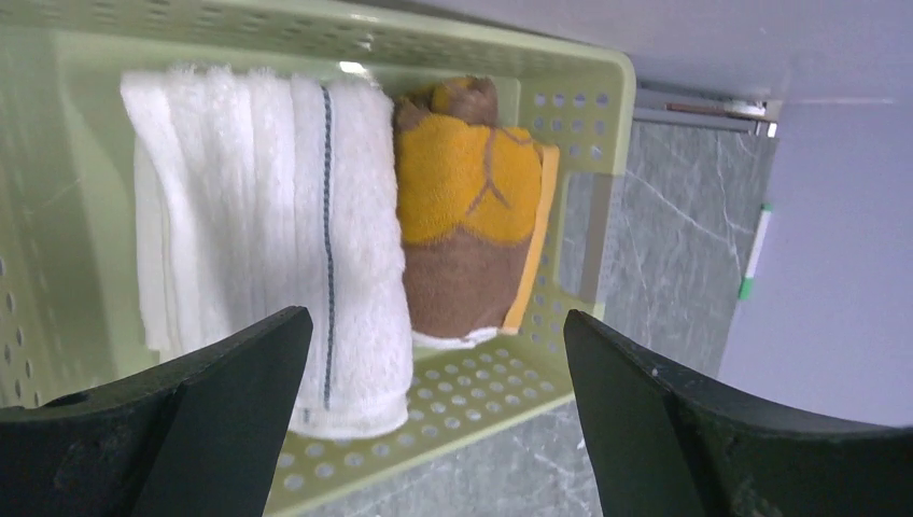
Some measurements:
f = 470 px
How should I move, left or right, to get my gripper in line with the towel at [474, 207]?
A: left
B: right
B
By how much, and which way, is the green basket at [71, 40] off to the side of the gripper?
A: 14.9 cm to the right
B: 14.9 cm to the left
B
how far till the fingertips are even with the green basket at [71, 40]
A: 4.8 cm
B: 10.3 cm
C: 2.2 cm
D: 1.0 cm
B
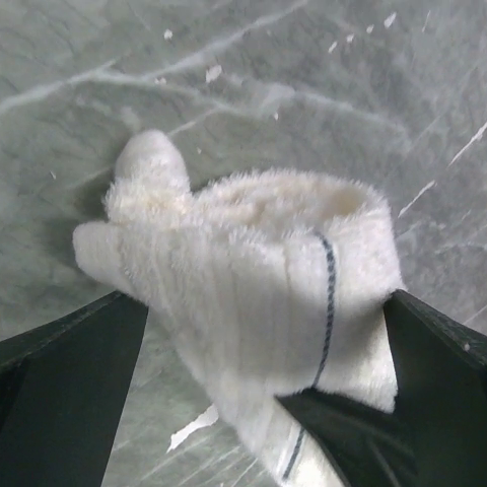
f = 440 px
By how much, and which way, is the towel at [257, 261] off to the side of the gripper?
0.1 cm to the left.
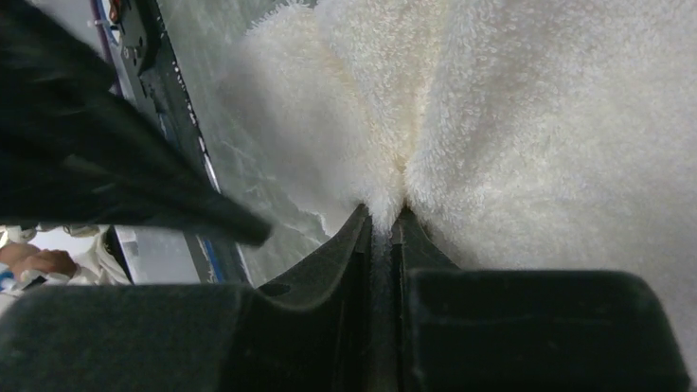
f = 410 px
By how much, and which way, is the towel at [530, 86] off to the side of the gripper?
A: 3.8 cm to the left
B: 3.8 cm to the right
B
